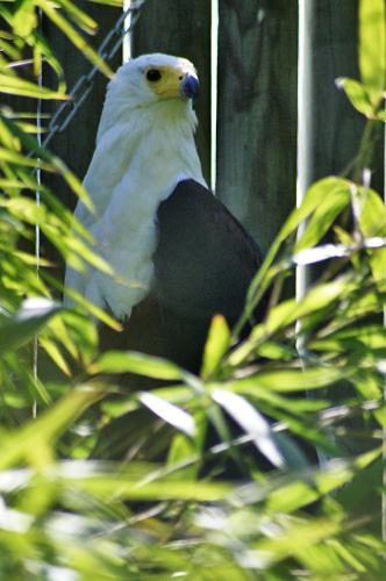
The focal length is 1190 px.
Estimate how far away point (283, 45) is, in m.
1.56
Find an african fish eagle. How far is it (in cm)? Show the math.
Pixel: (161, 219)
Edges: (142, 56), (179, 363)
Span in pixels = √((179 - 142)² + (363 - 56)²) = 309 px
Real span ≈ 40.0 cm
Distance from the camera = focal length · real span / span in pixels = 1190 · 40.0 / 309 = 154.0 cm
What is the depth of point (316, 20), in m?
1.52
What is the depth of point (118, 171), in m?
1.57
